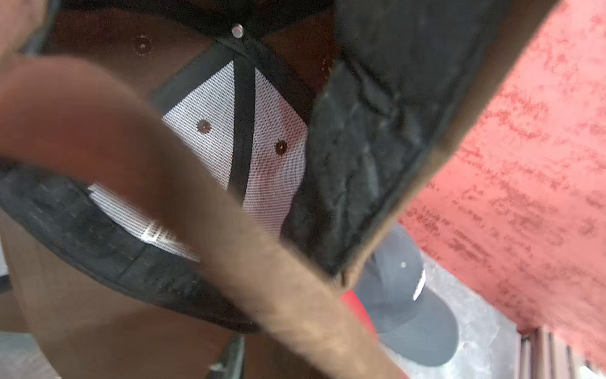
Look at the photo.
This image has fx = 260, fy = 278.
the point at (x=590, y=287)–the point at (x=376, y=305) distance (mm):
416
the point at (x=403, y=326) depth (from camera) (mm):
389
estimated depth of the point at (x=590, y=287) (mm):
484
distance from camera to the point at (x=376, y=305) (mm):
348
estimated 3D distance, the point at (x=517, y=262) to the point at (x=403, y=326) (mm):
310
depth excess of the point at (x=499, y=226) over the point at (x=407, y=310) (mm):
167
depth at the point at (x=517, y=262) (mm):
537
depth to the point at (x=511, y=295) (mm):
557
